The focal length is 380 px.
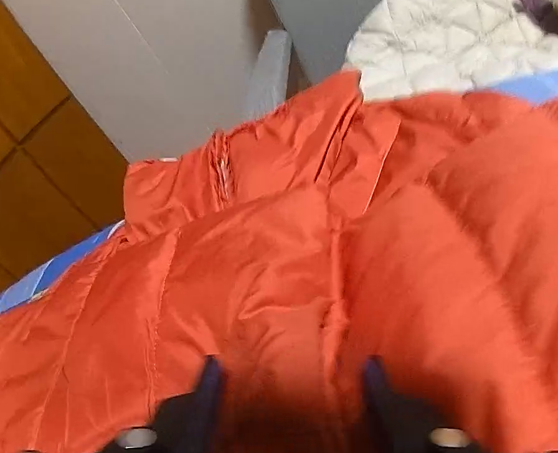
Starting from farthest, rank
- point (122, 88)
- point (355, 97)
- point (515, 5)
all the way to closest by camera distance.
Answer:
point (122, 88), point (515, 5), point (355, 97)

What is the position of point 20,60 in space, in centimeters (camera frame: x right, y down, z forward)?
(-101.1, -68.5, 115.2)

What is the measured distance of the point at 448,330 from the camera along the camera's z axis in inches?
3.97

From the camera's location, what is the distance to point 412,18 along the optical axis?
62.0 cm

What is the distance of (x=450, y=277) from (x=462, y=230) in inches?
0.92

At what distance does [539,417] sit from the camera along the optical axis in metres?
0.07

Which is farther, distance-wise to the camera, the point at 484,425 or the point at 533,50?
the point at 533,50

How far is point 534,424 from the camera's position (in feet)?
0.23

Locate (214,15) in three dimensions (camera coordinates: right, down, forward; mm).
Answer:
(-226, -736, 1178)

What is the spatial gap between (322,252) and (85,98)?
1.64 metres

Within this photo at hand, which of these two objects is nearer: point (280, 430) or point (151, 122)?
point (280, 430)

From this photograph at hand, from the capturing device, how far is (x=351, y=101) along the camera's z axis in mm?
268

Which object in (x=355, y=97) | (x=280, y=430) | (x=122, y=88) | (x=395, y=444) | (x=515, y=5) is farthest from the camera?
(x=122, y=88)

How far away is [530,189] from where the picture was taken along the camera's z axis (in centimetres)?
11.9

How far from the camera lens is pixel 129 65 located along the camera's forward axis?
1326 mm

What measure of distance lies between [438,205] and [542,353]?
76mm

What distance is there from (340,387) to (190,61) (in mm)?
1419

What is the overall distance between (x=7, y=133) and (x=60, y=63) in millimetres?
423

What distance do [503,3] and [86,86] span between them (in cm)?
148.8

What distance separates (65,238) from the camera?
123.1 centimetres

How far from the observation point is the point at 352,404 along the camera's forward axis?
101 millimetres

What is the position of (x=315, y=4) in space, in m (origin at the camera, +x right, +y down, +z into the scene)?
(0.080, -0.533, 0.805)
